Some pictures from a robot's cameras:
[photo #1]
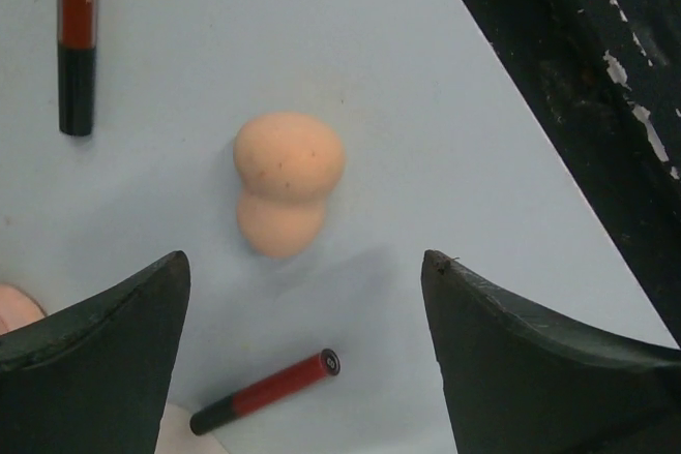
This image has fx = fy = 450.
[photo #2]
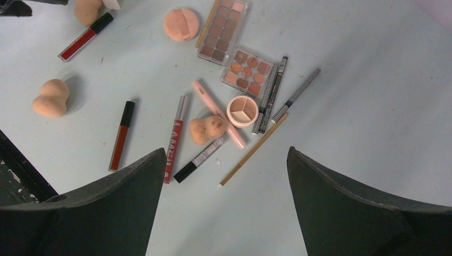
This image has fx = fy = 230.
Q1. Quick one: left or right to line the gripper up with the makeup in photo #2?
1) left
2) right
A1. 1) left

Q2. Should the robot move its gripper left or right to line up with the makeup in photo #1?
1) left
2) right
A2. 1) left

